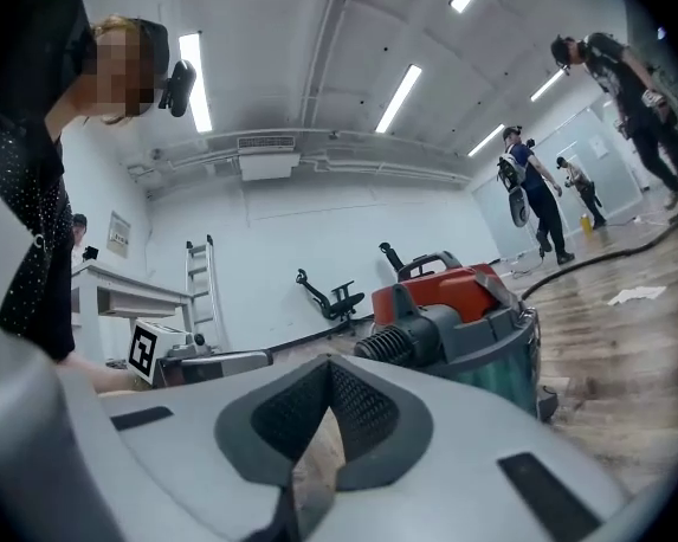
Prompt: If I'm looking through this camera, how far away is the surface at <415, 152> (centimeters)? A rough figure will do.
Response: 425 cm

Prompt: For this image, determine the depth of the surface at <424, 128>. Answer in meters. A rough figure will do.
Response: 3.68 m

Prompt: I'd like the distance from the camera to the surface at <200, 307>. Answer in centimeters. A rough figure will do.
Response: 224 cm

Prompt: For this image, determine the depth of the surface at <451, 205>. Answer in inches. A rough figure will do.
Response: 189 in

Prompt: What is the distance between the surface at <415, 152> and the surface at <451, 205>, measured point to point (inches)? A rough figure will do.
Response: 74 in

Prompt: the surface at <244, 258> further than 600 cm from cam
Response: No

